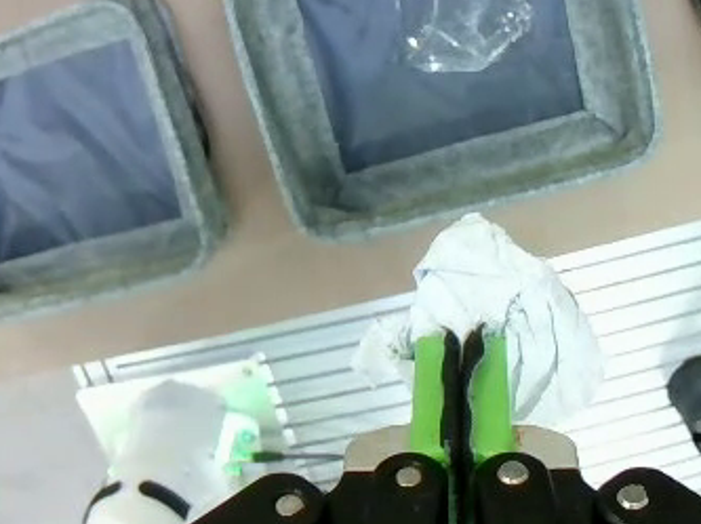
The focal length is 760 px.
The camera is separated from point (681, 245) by 78.3 cm.
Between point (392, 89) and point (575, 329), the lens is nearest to point (575, 329).
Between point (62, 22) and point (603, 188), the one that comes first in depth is point (62, 22).
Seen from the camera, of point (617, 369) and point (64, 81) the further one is point (617, 369).
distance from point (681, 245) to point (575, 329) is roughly 70.1 cm
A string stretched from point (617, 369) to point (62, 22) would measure 68.8 cm.
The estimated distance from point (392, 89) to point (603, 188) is 19.8 cm.
